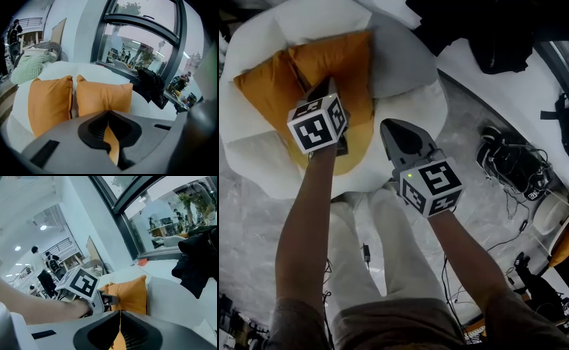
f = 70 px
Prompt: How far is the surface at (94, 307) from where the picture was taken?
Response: 145 millimetres

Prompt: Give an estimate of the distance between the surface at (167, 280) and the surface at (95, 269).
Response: 826 millimetres

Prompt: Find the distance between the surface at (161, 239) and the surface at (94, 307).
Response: 1460 millimetres

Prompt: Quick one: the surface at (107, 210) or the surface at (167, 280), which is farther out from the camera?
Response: the surface at (107, 210)

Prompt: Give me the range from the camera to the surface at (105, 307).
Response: 191 millimetres

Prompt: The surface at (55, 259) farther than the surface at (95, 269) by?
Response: 1467 millimetres

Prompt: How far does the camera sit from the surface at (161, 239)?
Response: 1094 millimetres

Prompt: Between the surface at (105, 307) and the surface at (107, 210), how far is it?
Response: 932 millimetres

